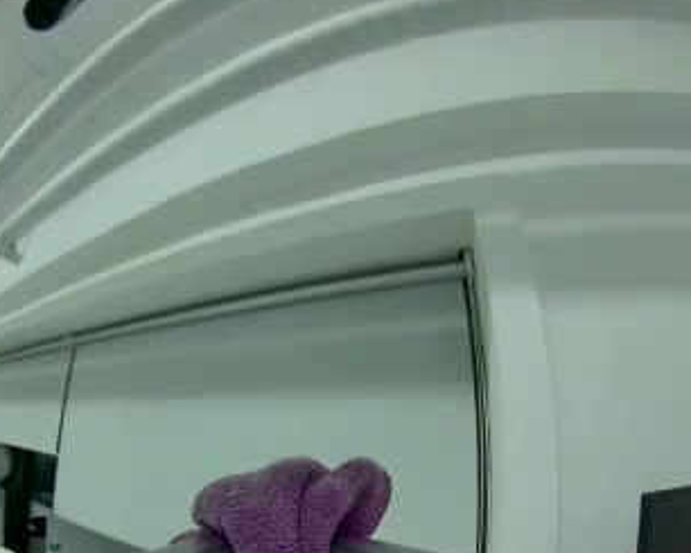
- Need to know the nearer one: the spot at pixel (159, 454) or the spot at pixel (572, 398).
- the spot at pixel (572, 398)
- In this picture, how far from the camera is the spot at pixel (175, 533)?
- 79.1 cm
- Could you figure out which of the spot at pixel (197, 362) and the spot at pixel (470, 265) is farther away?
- the spot at pixel (197, 362)
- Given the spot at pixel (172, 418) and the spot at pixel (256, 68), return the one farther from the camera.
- the spot at pixel (172, 418)
